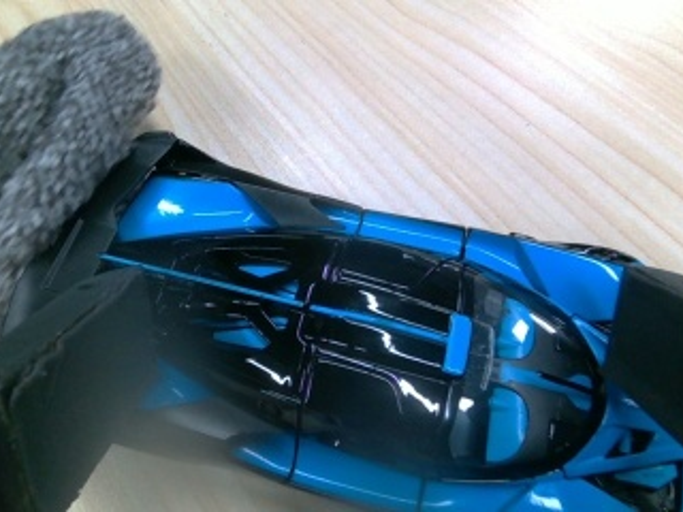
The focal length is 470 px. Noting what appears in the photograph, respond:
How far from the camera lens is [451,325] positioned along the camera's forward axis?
0.091 metres

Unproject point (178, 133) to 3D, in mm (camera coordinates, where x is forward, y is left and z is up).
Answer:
(155, 55, 41)

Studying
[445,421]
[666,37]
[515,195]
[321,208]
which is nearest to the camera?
[445,421]

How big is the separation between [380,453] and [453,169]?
0.301ft

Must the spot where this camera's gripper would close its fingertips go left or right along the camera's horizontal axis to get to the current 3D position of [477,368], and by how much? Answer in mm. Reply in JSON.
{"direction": "right", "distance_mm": 18}

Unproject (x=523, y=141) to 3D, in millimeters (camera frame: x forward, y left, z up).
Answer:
(150, -59, 37)

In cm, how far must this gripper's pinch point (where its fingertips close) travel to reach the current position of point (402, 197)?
3.9

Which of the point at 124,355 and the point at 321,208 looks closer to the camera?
the point at 124,355

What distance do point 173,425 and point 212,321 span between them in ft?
0.067

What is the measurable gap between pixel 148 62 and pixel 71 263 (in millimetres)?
53

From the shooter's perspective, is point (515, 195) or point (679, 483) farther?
point (515, 195)

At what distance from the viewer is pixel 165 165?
109 millimetres

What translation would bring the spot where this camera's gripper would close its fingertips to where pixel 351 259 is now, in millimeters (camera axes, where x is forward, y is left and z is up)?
(-15, 6, 6)

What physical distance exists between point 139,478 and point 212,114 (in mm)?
114

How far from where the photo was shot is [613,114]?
0.507 feet

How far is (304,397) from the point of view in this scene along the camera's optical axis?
0.087m

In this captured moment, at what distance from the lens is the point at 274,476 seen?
0.089m

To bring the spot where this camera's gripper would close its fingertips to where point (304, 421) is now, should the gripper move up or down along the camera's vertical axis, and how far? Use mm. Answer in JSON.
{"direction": "down", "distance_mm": 25}

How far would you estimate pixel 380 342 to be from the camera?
0.089m

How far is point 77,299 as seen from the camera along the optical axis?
0.219ft

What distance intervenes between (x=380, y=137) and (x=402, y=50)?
0.139ft

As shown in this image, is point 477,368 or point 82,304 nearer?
point 82,304

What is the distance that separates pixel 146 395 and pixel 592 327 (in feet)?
0.282

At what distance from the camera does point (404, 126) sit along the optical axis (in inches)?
6.08

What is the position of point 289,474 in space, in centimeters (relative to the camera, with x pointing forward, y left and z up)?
(8.7, 1.0, -4.1)

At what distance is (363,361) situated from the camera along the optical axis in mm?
88

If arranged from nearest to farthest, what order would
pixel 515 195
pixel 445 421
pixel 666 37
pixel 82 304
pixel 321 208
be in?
pixel 82 304 → pixel 445 421 → pixel 321 208 → pixel 515 195 → pixel 666 37
